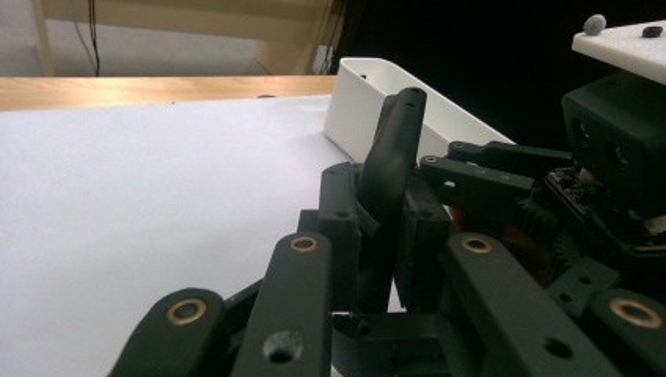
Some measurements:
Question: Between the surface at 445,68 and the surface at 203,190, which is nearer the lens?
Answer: The surface at 203,190 is in front.

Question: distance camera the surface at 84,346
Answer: It's 185 millimeters away.

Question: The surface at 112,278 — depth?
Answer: 218 millimeters, roughly.

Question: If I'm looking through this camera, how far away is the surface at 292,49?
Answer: Approximately 1795 millimeters.

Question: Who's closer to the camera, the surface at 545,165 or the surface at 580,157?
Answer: The nearer one is the surface at 580,157.

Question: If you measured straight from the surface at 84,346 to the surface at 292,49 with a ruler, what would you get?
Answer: It comes to 1809 millimeters.

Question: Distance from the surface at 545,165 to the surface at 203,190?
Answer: Straight line: 257 millimeters.

